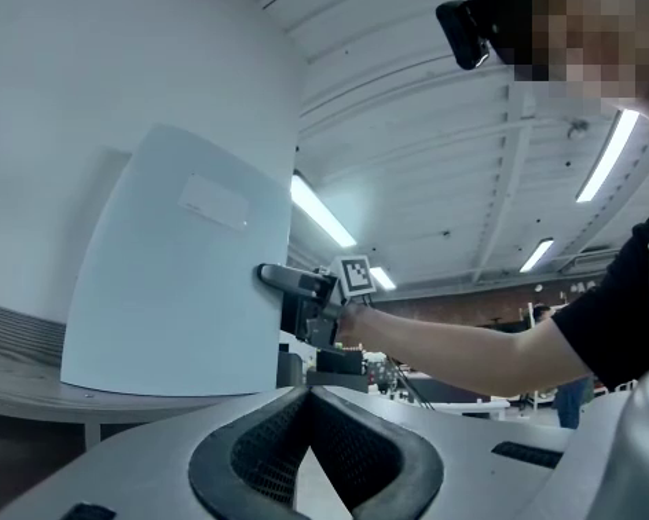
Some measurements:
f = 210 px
Estimate depth: the point near <182, 278>. [millimeters]
190
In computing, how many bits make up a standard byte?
Eight bits
dist point <318, 154> to point <290, 365> (millimeters)?
1870
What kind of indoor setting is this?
A large workshop or lab-like room
Need depth of point <205, 306> from the camera. [millimeters]
202
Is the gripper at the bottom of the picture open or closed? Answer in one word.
Closed
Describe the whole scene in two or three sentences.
A large, pale blue-white panel with rounded corners stands upright on the left, with a pale rectangular label near its top. A person in a dark short-sleeved top reaches in from the right, holding a dark device with a black-and-white square marker on it. Behind them is a big room with a white ceiling and long bright lights.
